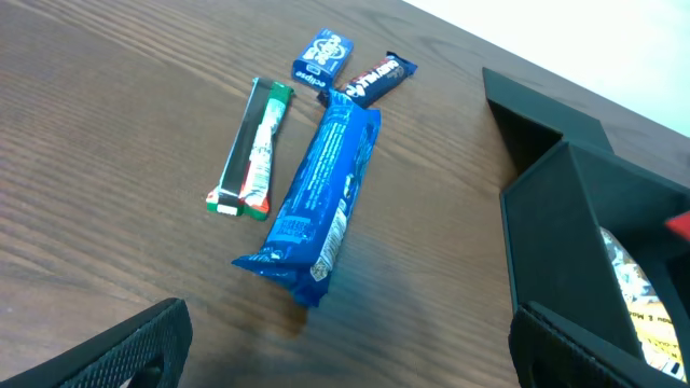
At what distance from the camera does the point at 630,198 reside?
0.318 metres

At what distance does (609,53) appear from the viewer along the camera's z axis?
557mm

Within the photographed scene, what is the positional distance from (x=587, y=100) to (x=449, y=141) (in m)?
0.356

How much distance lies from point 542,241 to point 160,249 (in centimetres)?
26.3

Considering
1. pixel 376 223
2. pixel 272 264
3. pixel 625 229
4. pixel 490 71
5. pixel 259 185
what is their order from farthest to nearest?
pixel 490 71 > pixel 625 229 > pixel 376 223 > pixel 259 185 > pixel 272 264

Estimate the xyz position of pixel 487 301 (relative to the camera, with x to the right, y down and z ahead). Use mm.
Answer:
(105, 79, 260)

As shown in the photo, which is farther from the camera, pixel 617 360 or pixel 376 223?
pixel 376 223

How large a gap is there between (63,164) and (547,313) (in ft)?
0.861

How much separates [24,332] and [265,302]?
0.112 m

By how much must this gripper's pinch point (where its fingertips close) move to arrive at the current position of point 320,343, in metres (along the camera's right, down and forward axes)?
(-0.015, 0.053, 0.108)

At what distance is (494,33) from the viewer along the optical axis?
1.846 feet

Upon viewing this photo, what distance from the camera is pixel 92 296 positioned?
17.9cm

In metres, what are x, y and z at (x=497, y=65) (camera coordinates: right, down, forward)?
(0.222, -0.193, 0.517)

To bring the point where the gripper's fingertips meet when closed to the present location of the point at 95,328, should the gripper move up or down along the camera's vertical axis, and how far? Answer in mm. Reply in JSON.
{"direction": "down", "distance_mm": 32}

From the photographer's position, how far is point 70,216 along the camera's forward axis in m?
0.197

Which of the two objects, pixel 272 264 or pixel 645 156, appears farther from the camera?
pixel 645 156

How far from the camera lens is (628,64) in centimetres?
56.4

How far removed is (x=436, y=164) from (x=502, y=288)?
0.125 metres

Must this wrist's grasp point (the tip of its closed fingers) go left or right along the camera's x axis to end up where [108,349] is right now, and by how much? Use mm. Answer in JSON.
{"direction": "left", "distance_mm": 44}

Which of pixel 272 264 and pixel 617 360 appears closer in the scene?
pixel 617 360

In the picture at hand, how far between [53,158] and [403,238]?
0.238m

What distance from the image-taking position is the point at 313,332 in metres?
0.205

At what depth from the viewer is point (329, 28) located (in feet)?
1.357

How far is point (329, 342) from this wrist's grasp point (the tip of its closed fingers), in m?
0.122

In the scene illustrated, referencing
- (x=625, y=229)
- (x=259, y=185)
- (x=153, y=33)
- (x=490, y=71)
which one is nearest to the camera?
(x=259, y=185)

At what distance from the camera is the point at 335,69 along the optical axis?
1.082 ft

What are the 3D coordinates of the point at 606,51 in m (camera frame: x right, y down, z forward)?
(0.414, -0.230, 0.555)
